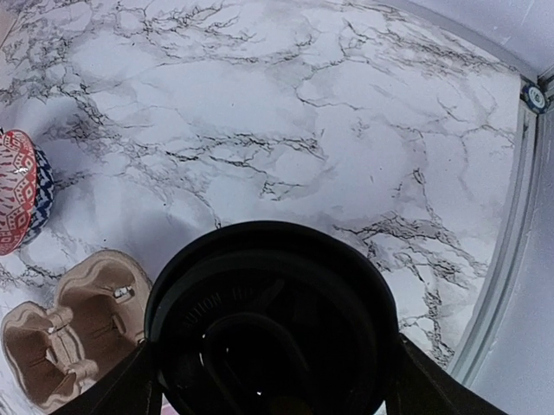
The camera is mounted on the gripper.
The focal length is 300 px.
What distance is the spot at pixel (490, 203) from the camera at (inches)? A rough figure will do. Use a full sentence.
The photo places the spot at pixel (490, 203) at a depth of 8 inches.
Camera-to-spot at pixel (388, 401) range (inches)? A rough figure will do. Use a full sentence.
Measured from the camera, the spot at pixel (388, 401) is 3 inches away.
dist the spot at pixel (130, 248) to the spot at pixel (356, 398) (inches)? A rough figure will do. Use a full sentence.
The Euclidean distance from the spot at pixel (130, 248) to the spot at pixel (356, 398) measures 8 inches.
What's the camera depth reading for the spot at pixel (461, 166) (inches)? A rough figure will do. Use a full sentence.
Along the camera's viewing axis, the spot at pixel (461, 166) is 8 inches out.
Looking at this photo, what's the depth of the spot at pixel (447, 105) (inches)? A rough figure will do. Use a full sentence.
Seen from the camera, the spot at pixel (447, 105) lies at a depth of 9 inches.
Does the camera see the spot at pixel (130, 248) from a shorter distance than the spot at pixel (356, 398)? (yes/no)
No.
